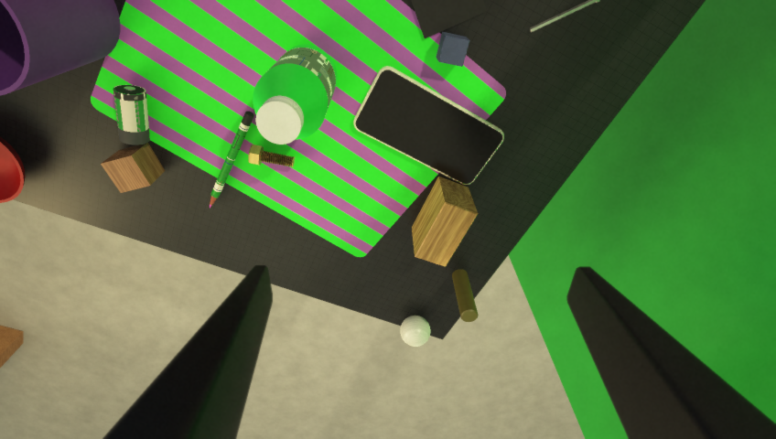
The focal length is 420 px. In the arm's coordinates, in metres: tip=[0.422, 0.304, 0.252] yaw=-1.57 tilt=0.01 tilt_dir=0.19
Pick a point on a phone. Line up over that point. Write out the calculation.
Phone: pixel (426, 126)
Where the gripper would land: (393, 40)
Gap right in the image ≈ 0.035 m
Gap up in the image ≈ -0.078 m
Image right, in the arm's axes = (cos(yaw), sin(yaw)) = (cos(-1.57), sin(-1.57)) = (0.001, -1.000)
Image up, in the arm's axes = (-sin(yaw), cos(yaw)) = (1.000, 0.001)
Move = gap right × image right + gap up × image up = 0.035 × (0.001, -1.000) + (-0.078) × (1.000, 0.001) = (-0.078, -0.035) m
Goal = tip + move = (0.422, 0.304) + (-0.078, -0.035) = (0.344, 0.269) m
Length of the move = √((-0.078)² + (-0.035)²) = 0.085 m
Already lined up (within 0.02 m)? 0.085 ≥ 0.02, so no
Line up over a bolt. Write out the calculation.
Bolt: pixel (268, 156)
Where the gripper would land: (393, 40)
Gap right in the image ≈ -0.123 m
Gap up in the image ≈ -0.110 m
Image right, in the arm's axes = (cos(yaw), sin(yaw)) = (cos(-1.57), sin(-1.57)) = (0.001, -1.000)
Image up, in the arm's axes = (-sin(yaw), cos(yaw)) = (1.000, 0.001)
Move = gap right × image right + gap up × image up = -0.123 × (0.001, -1.000) + (-0.110) × (1.000, 0.001) = (-0.110, 0.123) m
Goal = tip + move = (0.422, 0.304) + (-0.110, 0.123) = (0.312, 0.427) m
Length of the move = √((-0.110)² + 0.123²) = 0.165 m
Already lined up (within 0.02 m)? 0.165 ≥ 0.02, so no
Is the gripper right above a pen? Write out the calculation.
Pen: pixel (231, 155)
Where the gripper would land: (393, 40)
Gap right in the image ≈ -0.162 m
Gap up in the image ≈ -0.111 m
Image right, in the arm's axes = (cos(yaw), sin(yaw)) = (cos(-1.57), sin(-1.57)) = (0.001, -1.000)
Image up, in the arm's axes = (-sin(yaw), cos(yaw)) = (1.000, 0.001)
Move = gap right × image right + gap up × image up = -0.162 × (0.001, -1.000) + (-0.111) × (1.000, 0.001) = (-0.111, 0.162) m
Goal = tip + move = (0.422, 0.304) + (-0.111, 0.162) = (0.311, 0.466) m
Length of the move = √((-0.111)² + 0.162²) = 0.196 m
Lined up (within 0.02 m)? 0.196 ≥ 0.02, so no
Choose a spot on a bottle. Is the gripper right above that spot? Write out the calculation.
Bottle: pixel (295, 94)
Where the gripper would land: (393, 40)
Gap right in the image ≈ -0.070 m
Gap up in the image ≈ -0.019 m
Image right, in the arm's axes = (cos(yaw), sin(yaw)) = (cos(-1.57), sin(-1.57)) = (0.001, -1.000)
Image up, in the arm's axes = (-sin(yaw), cos(yaw)) = (1.000, 0.001)
Move = gap right × image right + gap up × image up = -0.070 × (0.001, -1.000) + (-0.019) × (1.000, 0.001) = (-0.019, 0.070) m
Goal = tip + move = (0.422, 0.304) + (-0.019, 0.070) = (0.403, 0.374) m
Length of the move = √((-0.019)² + 0.070²) = 0.073 m
Lined up (within 0.02 m)? 0.073 ≥ 0.02, so no
